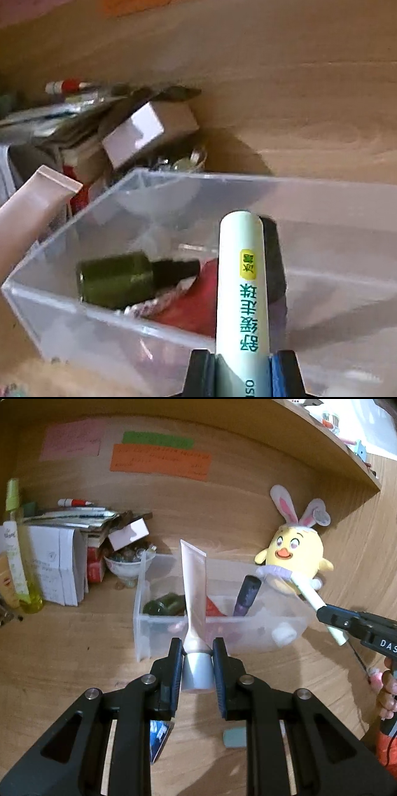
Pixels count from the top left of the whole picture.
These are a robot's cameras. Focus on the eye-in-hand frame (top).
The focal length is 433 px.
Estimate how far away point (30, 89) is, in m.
0.505
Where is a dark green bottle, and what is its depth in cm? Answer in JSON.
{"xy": [120, 277], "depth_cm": 29.9}
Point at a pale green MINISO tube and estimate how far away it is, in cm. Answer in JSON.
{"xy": [240, 298], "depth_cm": 12.7}
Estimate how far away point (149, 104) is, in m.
0.381
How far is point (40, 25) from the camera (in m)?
0.439
